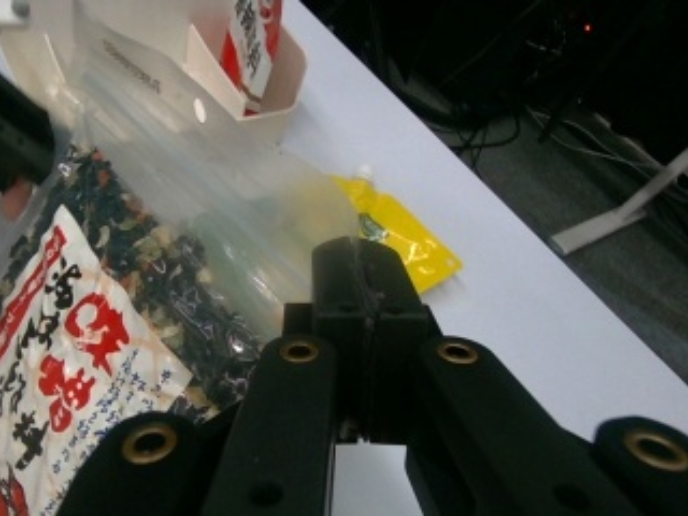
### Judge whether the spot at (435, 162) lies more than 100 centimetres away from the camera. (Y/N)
N

